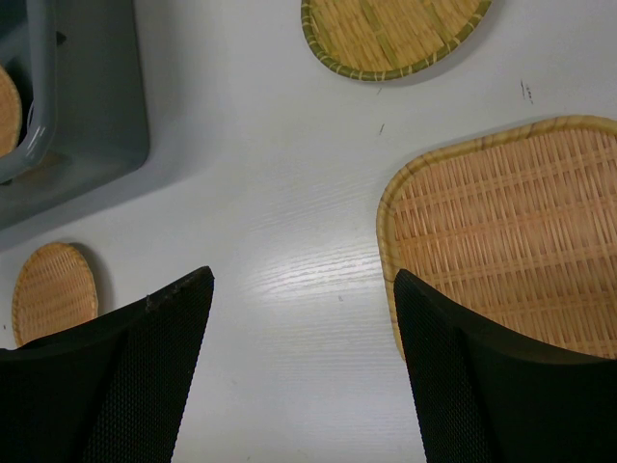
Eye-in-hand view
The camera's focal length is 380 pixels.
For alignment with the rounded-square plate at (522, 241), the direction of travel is right.
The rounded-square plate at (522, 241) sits 0.281 metres from the camera.
